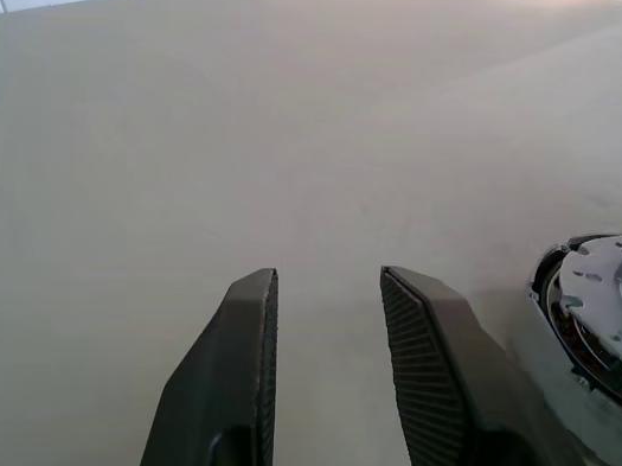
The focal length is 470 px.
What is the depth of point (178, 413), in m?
0.060
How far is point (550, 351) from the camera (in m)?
0.157
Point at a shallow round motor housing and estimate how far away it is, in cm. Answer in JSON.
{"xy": [588, 342], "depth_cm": 14.6}
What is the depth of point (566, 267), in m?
0.170
